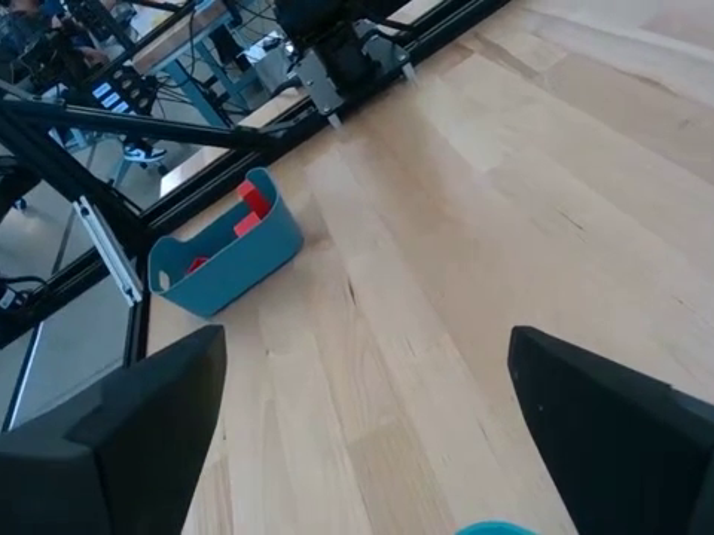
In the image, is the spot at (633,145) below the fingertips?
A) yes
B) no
B
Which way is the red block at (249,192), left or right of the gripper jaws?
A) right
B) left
B
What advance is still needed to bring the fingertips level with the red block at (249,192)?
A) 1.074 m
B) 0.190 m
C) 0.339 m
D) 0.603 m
C
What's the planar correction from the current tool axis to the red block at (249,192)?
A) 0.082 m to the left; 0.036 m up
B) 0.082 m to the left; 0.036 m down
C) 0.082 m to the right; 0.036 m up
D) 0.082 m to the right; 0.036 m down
B
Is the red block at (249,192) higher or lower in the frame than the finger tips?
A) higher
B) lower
A
